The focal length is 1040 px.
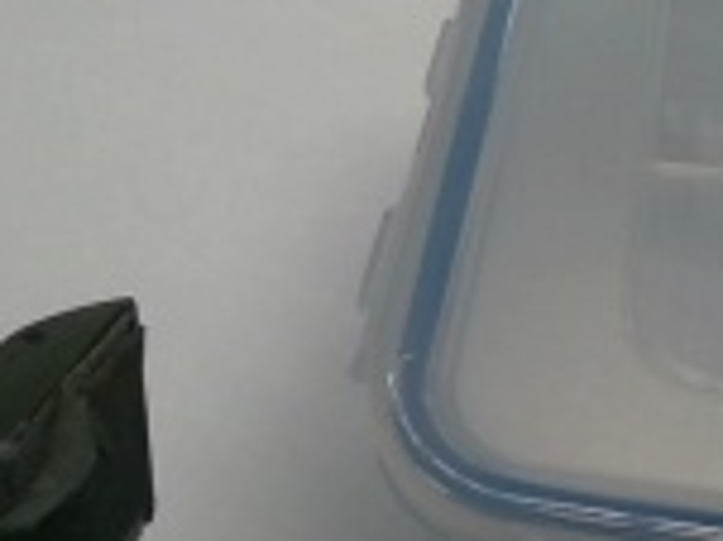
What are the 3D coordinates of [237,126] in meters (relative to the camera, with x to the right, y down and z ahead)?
(-0.029, -0.034, 0.252)

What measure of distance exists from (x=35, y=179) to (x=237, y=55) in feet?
0.194

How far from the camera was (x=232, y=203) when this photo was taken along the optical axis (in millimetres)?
237

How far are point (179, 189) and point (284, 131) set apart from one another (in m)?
0.029

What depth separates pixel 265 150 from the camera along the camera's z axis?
0.809ft

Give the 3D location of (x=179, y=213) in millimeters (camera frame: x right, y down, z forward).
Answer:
(-40, -13, 237)

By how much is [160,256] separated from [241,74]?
59mm

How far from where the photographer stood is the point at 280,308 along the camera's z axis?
0.713ft

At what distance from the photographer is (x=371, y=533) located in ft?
0.603

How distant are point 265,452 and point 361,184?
0.229 feet

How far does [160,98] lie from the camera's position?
10.27 inches

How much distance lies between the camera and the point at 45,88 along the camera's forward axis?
267mm

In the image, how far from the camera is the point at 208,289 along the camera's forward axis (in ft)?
0.729

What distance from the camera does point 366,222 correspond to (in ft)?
0.753

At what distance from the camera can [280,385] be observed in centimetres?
20.6

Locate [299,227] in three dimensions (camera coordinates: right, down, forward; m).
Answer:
(-0.013, -0.009, 0.231)
